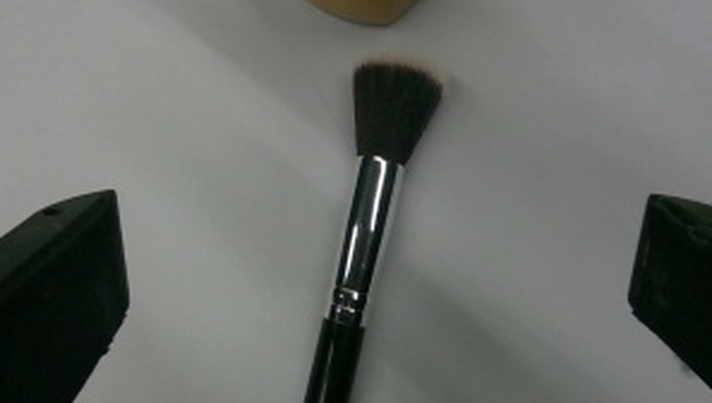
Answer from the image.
Can you tell if pixel (619, 334) is more than 0.062 m away from the camera?
[A] Yes [B] No
Answer: [A]
Can you tell if pixel (171, 104) is more than 0.3 m away from the camera?
[A] No [B] Yes
Answer: [A]
Can you tell if pixel (485, 317) is more than 0.2 m away from the camera?
[A] No [B] Yes
Answer: [A]
